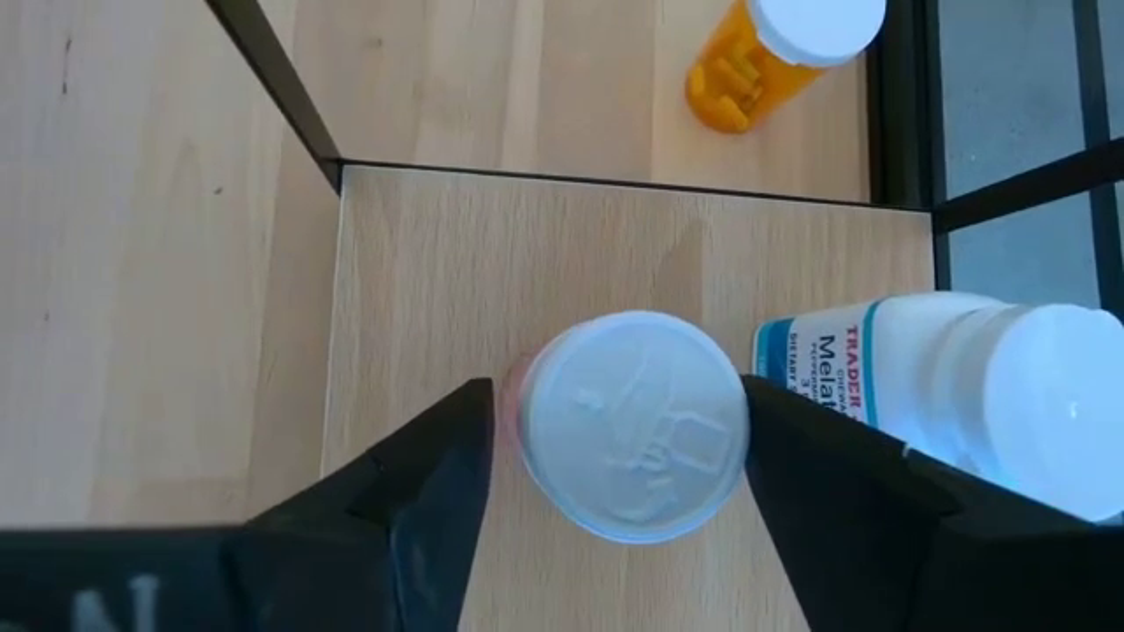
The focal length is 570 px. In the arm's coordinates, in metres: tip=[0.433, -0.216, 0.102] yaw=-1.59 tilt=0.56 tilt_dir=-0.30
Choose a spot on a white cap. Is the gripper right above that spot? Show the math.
White cap: pixel (634, 411)
Going straight down, the gripper lands at: (614, 412)
Offset right in the picture: about -0.001 m
Offset up in the picture: about 0.000 m
Picture right, in the arm's axes = (cos(yaw), sin(yaw)) = (cos(-1.59), sin(-1.59)) = (-0.019, -1.000)
Picture up, in the arm's axes = (-sin(yaw), cos(yaw)) = (1.000, -0.019)
Move = offset right * picture right + offset up * picture up = -0.001 * (-0.019, -1.000) + 0.000 * (1.000, -0.019) = (0.000, 0.001) m
Goal = tip + move = (0.433, -0.216) + (0.000, 0.001) = (0.433, -0.215) m
Length of the move = sqrt(0.000^2 + 0.001^2) = 0.001 m
Lined up (within 0.02 m)? 0.001 < 0.02, so yes
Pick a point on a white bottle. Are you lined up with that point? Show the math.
White bottle: pixel (980, 376)
Going straight down, the gripper lands at: (614, 412)
Offset right in the picture: about 0.061 m
Offset up in the picture: about 0.006 m
Picture right, in the arm's axes = (cos(yaw), sin(yaw)) = (cos(-1.59), sin(-1.59)) = (-0.019, -1.000)
Picture up, in the arm's axes = (-sin(yaw), cos(yaw)) = (1.000, -0.019)
Move = offset right * picture right + offset up * picture up = 0.061 * (-0.019, -1.000) + 0.006 * (1.000, -0.019) = (0.005, -0.061) m
Goal = tip + move = (0.433, -0.216) + (0.005, -0.061) = (0.438, -0.277) m
Length of the move = sqrt(0.005^2 + (-0.061)^2) = 0.061 m
Lined up (within 0.02 m)? 0.061 >= 0.02, so no
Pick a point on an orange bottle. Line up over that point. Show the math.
Orange bottle: pixel (782, 41)
Going straight down, the gripper lands at: (614, 412)
Offset right in the picture: about 0.066 m
Offset up in the picture: about 0.115 m
Picture right, in the arm's axes = (cos(yaw), sin(yaw)) = (cos(-1.59), sin(-1.59)) = (-0.019, -1.000)
Picture up, in the arm's axes = (-sin(yaw), cos(yaw)) = (1.000, -0.019)
Move = offset right * picture right + offset up * picture up = 0.066 * (-0.019, -1.000) + 0.115 * (1.000, -0.019) = (0.114, -0.068) m
Goal = tip + move = (0.433, -0.216) + (0.114, -0.068) = (0.547, -0.284) m
Length of the move = sqrt(0.114^2 + (-0.068)^2) = 0.133 m
Lined up before moving (within 0.02 m)? 0.133 >= 0.02, so no
